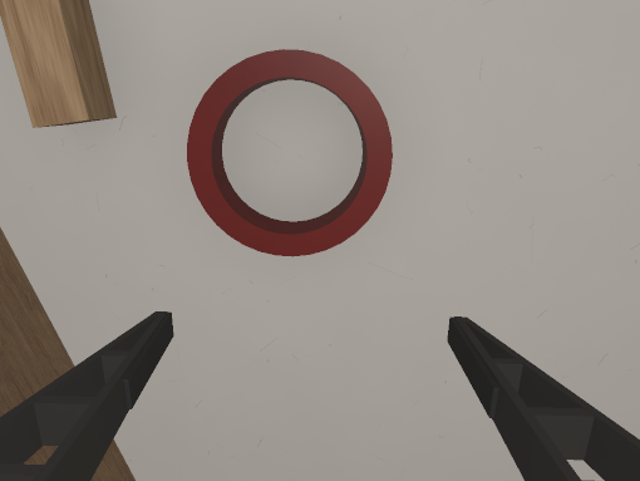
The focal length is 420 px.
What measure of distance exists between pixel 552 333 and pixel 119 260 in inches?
10.18

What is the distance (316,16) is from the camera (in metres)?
0.204

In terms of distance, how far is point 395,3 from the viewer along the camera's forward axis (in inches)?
7.98

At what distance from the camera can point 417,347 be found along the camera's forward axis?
262mm

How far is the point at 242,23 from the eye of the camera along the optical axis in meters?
0.205

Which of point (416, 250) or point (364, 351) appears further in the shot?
point (364, 351)

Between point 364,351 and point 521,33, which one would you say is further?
point 364,351

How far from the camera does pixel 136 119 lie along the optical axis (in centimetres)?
22.0

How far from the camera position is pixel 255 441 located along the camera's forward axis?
0.285 m

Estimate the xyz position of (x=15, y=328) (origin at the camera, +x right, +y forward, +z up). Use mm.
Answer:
(-888, 1199, -256)

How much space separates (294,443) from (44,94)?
25.0 centimetres

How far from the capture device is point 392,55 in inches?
8.28

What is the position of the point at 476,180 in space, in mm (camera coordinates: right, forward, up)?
(83, 230, 33)

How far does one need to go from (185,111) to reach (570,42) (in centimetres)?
19.6

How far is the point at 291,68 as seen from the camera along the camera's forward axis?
190mm

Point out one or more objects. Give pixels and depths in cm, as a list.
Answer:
- block (52, 40): 18.1 cm

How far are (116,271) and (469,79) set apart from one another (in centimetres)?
22.4
